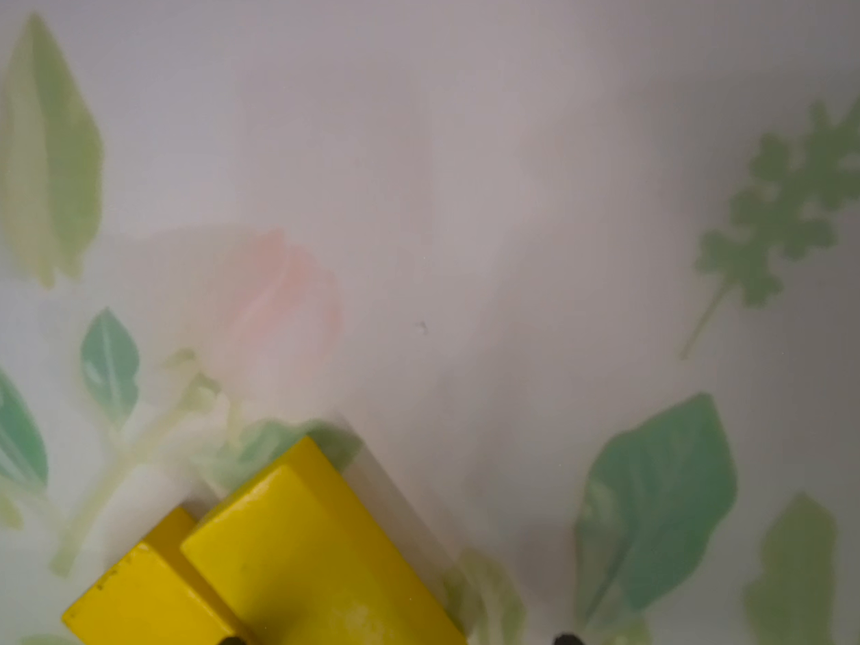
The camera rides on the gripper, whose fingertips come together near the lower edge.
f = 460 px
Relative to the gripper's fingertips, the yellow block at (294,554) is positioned 2.2 centimeters to the left, 1.9 centimeters up and 0.4 centimeters forward.
